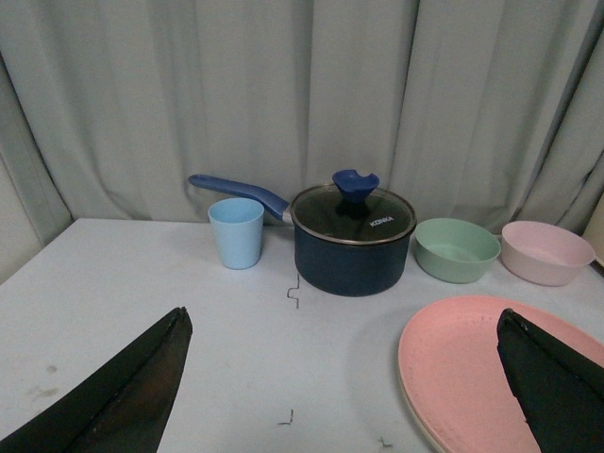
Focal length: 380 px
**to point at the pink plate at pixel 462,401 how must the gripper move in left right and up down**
146 millimeters right and 251 millimeters down

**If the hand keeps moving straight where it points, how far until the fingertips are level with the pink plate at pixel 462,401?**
152 millimeters

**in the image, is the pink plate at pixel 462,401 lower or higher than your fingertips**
lower

